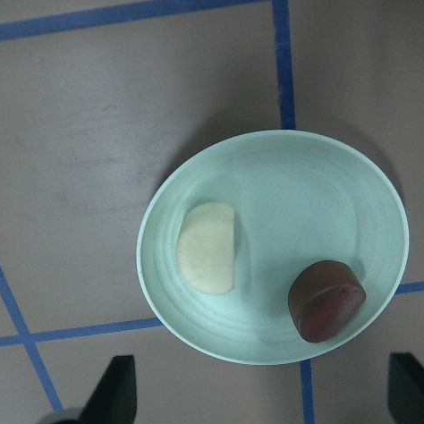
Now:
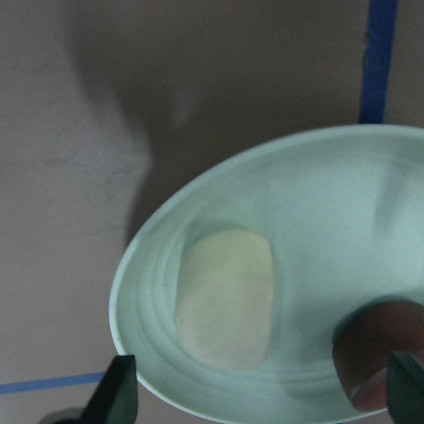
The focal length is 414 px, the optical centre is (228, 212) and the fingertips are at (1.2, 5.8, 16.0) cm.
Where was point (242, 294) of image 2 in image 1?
[215, 232]
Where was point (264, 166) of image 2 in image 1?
[228, 161]
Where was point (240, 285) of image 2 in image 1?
[212, 225]
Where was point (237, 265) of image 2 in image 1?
[212, 216]
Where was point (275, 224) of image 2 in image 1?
[239, 200]
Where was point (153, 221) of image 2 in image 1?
[163, 187]
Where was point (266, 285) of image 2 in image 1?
[228, 226]
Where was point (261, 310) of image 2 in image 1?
[227, 244]
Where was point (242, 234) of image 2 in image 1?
[218, 203]
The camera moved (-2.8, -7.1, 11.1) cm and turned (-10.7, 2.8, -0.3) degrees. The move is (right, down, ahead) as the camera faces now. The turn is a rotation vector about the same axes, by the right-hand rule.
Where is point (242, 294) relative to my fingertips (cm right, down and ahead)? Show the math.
Match in image 1: (215, 232)
Lens distortion: small
Corrected for the turn = (215, 232) rotated by (10.7, -2.8, 0.3) degrees = (195, 154)
Shift in y = 154 - 294 = -140 px
Pixels from centre = 154 - 212 = -58 px
Depth = (focal length · move down - pixels from centre · move ahead) / shift = (414 · (-7.1) - (-58) · 11.1) / (-140) = (-2939.4 - (-643.8)) / (-140) = -2295.6 / (-140) = 16.4 cm
Right of the camera = (x - centre x) · depth / focal length = (242 - 228) · 16.4 / 414 = 0.6 cm
Down from the camera = (y - centre y) · depth / focal length = (294 - 212) · 16.4 / 414 = 3.2 cm
Offset = (right, down, depth) - fingertips = (0.6, 3.2, 16.4) - (1.2, 5.8, 16.0) = (-0.6, -2.6, 0.4) cm
Is that point where the fingertips would close? no
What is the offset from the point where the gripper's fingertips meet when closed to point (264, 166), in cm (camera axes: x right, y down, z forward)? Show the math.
Match in image 1: (228, 161)
Lens distortion: small
Corrected for the turn = (228, 161) rotated by (10.7, -2.8, 0.3) degrees = (208, 80)
Shift in y = 80 - 166 = -86 px
Pixels from centre = 80 - 212 = -132 px
Depth = (focal length · move down - pixels from centre · move ahead) / shift = (414 · (-7.1) - (-132) · 11.1) / (-86) = (-2939.4 - (-1465.2)) / (-86) = -1474.2 / (-86) = 17.1 cm
Right of the camera = (x - centre x) · depth / focal length = (264 - 228) · 17.1 / 414 = 1.5 cm
Down from the camera = (y - centre y) · depth / focal length = (166 - 212) · 17.1 / 414 = -1.9 cm
Offset = (right, down, depth) - fingertips = (1.5, -1.9, 17.1) - (1.2, 5.8, 16.0) = (0.3, -7.7, 1.1) cm
Is that point where the fingertips would close? no
